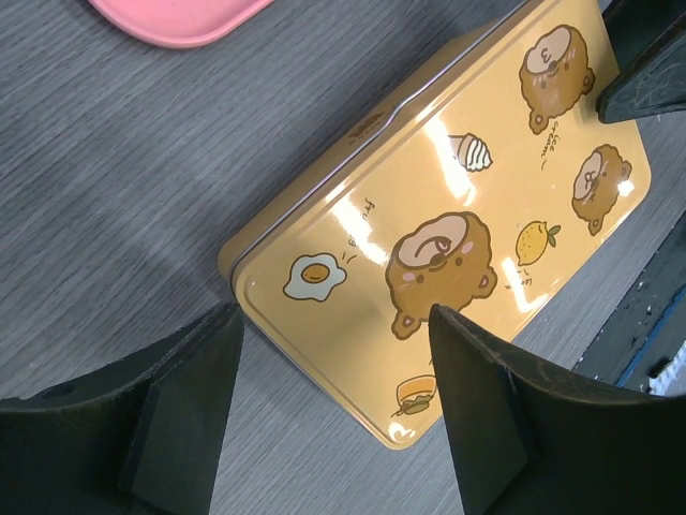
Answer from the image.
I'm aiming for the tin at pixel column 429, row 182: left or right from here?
right
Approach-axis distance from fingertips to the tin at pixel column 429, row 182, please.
1.8 in
